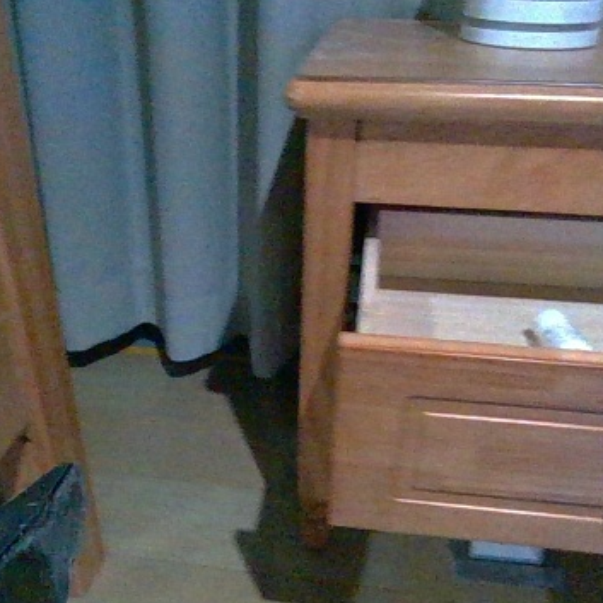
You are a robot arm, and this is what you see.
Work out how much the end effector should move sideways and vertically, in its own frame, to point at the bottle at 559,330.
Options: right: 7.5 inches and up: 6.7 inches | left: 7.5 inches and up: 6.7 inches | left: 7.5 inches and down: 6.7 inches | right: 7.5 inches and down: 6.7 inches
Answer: right: 7.5 inches and down: 6.7 inches
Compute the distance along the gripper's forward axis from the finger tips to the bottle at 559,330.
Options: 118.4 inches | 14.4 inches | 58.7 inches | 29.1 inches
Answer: 14.4 inches
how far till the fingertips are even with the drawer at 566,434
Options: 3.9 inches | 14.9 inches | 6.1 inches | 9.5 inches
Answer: 9.5 inches
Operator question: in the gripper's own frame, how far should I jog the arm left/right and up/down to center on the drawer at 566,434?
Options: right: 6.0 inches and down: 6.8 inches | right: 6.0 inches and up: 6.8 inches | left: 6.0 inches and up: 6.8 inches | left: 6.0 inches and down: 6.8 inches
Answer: right: 6.0 inches and down: 6.8 inches
